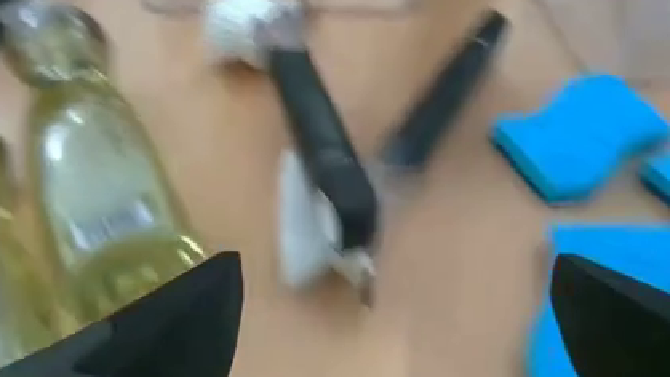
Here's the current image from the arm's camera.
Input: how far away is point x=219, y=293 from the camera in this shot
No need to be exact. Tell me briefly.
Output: About 9 centimetres.
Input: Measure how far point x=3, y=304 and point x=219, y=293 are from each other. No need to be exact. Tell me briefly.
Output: My estimate is 18 centimetres.
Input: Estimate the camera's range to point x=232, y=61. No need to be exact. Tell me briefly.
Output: Point x=232, y=61 sits about 41 centimetres away.
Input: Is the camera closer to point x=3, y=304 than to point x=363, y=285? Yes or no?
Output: Yes.
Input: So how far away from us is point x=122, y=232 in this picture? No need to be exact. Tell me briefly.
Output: It's roughly 24 centimetres from the lens.
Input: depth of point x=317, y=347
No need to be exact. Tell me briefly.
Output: Depth: 27 centimetres.
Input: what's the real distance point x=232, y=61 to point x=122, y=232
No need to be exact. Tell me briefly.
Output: ~22 centimetres
